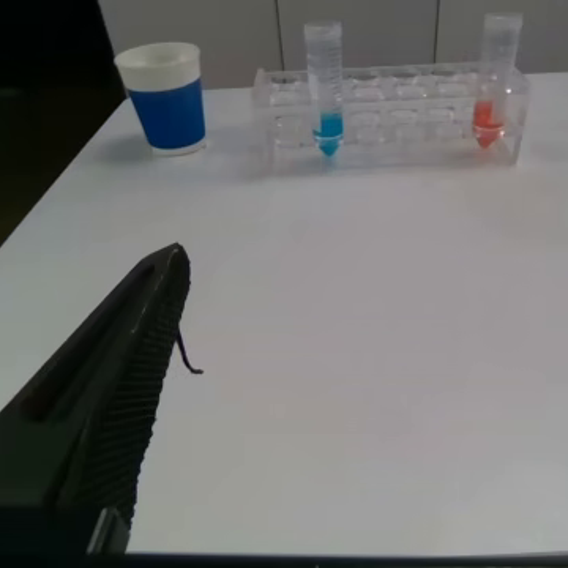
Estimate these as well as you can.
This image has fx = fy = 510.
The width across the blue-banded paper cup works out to 64 millimetres.
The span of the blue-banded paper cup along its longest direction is 104 millimetres.
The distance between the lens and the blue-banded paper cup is 449 millimetres.
